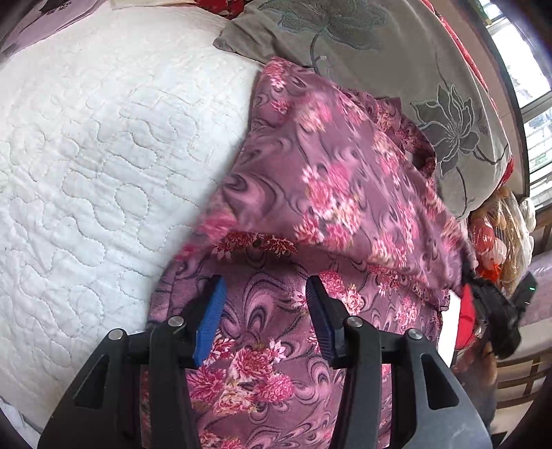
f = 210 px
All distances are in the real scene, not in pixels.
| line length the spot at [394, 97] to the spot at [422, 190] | 5.1 inches. |
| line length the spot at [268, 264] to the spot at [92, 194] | 4.3 inches. |
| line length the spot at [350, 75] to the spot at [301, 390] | 12.4 inches. |
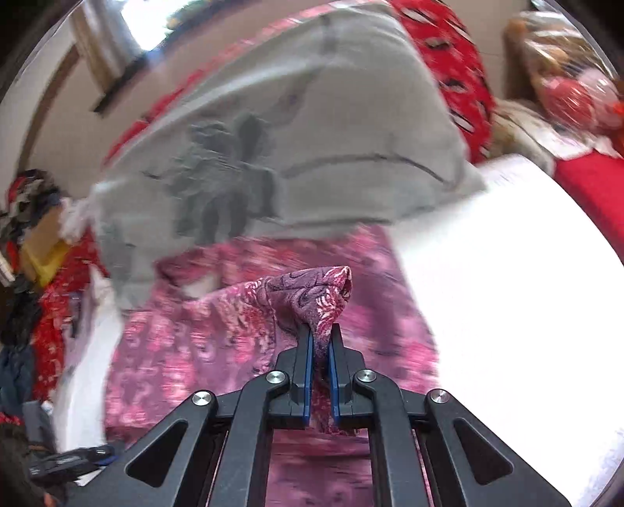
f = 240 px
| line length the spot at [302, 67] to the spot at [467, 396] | 12.8 inches. |
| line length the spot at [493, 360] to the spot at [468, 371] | 0.9 inches. |
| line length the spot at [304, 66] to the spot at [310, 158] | 4.0 inches. |
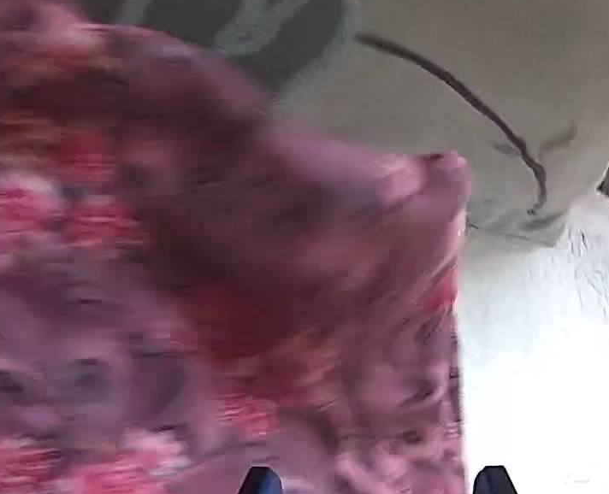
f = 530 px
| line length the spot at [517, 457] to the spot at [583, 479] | 2.9 inches. |
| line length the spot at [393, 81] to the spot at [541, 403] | 9.0 inches. |
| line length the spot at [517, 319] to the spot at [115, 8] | 11.5 inches. |
